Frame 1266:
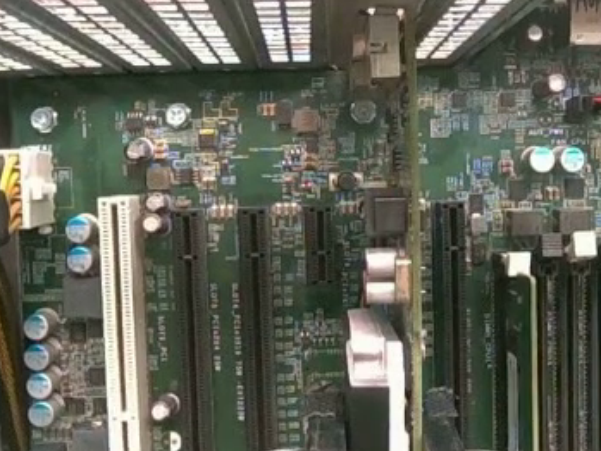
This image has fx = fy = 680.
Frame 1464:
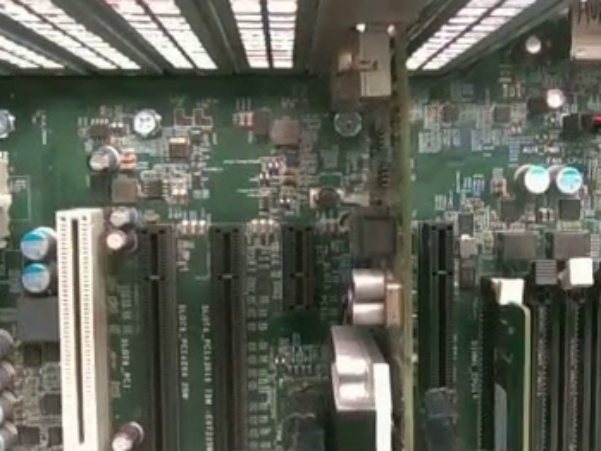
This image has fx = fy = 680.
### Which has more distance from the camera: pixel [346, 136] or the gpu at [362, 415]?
Pixel [346, 136].

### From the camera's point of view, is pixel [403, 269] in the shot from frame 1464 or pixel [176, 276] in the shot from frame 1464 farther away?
Pixel [176, 276] in the shot from frame 1464.

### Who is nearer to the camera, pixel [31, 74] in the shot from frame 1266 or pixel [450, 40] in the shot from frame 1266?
Pixel [450, 40] in the shot from frame 1266.

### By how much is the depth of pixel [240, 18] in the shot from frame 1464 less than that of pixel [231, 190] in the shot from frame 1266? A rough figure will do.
9 centimetres.

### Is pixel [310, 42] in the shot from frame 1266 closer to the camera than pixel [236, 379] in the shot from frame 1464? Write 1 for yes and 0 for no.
1

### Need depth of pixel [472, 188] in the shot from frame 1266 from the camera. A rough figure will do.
22 centimetres.

